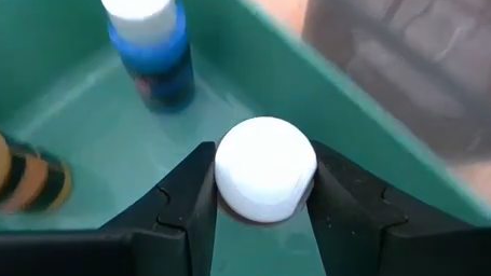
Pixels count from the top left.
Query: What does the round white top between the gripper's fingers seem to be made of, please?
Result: It seems to be made of smooth plastic.
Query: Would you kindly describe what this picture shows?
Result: A black two-fingered gripper is around a round white-topped object over a green bin, with a blue, white-topped bottle and an orange-and-black banded item nearby.
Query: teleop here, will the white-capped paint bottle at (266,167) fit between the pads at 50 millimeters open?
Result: Yes
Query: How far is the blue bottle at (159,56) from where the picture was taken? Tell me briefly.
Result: 148 millimeters, roughly.
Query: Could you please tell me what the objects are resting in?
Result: A green bin
